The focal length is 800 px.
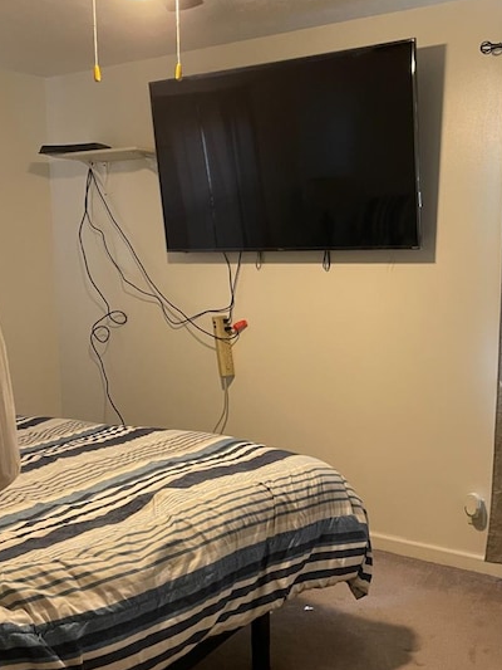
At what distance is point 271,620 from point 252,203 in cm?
189

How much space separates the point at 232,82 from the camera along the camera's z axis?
12.1 feet

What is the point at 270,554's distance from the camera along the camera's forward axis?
235 cm

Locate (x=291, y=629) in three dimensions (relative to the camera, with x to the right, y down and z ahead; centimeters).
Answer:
(15, 110, 295)

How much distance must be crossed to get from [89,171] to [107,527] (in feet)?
9.60

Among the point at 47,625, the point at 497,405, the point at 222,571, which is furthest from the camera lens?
the point at 497,405

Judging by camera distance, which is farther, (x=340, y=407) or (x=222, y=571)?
(x=340, y=407)

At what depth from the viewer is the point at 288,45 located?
3744 mm

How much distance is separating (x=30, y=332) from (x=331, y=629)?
2671mm

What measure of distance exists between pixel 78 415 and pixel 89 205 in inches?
49.7

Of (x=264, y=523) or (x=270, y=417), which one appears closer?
(x=264, y=523)

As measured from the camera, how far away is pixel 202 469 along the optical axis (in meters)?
2.59

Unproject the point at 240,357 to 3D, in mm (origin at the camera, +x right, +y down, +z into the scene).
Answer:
(-53, 118, 4129)

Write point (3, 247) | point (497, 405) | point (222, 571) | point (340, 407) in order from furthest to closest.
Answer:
point (3, 247) → point (340, 407) → point (497, 405) → point (222, 571)

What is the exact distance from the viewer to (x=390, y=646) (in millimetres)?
2786

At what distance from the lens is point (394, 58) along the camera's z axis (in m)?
3.20

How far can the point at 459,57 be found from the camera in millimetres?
3277

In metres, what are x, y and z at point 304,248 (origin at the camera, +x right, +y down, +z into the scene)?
(0.25, -0.40, 3.68)

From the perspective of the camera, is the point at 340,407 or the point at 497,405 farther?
the point at 340,407

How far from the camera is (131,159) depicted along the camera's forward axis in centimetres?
441

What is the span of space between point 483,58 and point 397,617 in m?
2.25

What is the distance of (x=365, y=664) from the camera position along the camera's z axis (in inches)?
105

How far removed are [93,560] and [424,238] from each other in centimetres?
211
